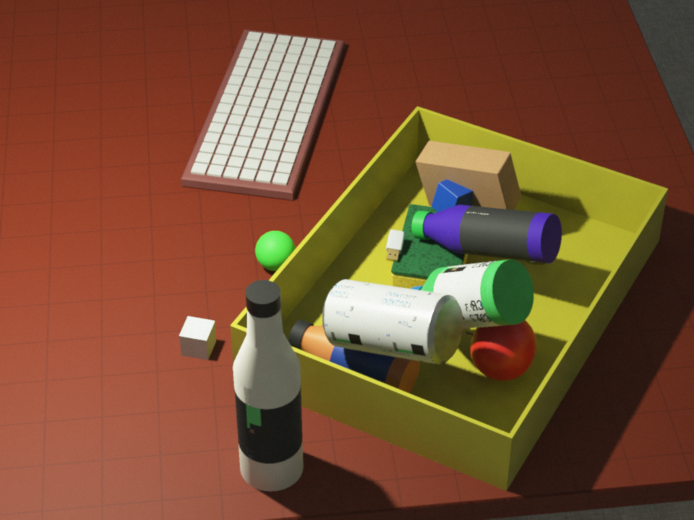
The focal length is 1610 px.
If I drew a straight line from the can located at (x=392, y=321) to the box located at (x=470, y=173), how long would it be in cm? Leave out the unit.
27
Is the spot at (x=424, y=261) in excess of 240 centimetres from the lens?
No
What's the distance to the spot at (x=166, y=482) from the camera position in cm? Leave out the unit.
152
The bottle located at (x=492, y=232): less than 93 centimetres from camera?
No
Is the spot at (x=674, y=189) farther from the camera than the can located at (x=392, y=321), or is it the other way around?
spot at (x=674, y=189)
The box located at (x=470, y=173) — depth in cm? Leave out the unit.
170
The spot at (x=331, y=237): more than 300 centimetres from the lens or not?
No
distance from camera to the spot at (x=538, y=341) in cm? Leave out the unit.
165
